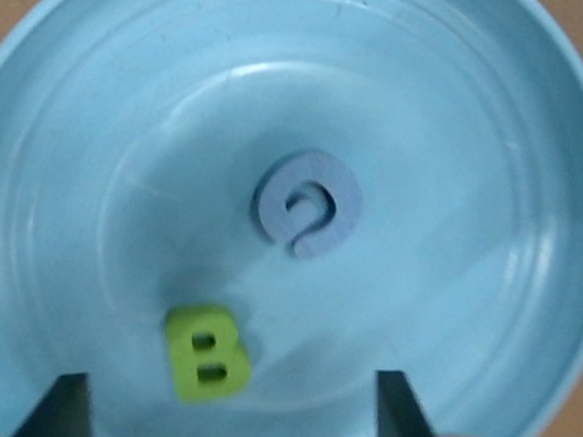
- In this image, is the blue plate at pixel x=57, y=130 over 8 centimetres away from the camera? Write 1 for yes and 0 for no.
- 1
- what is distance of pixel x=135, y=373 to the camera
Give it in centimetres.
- ~19.1 centimetres.
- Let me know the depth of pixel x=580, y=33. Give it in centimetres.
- ~18.7 centimetres.
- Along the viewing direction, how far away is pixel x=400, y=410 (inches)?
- ~5.2 inches.
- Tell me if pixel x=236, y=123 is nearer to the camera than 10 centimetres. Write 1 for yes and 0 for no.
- 0
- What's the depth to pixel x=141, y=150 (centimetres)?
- ~16.9 centimetres.
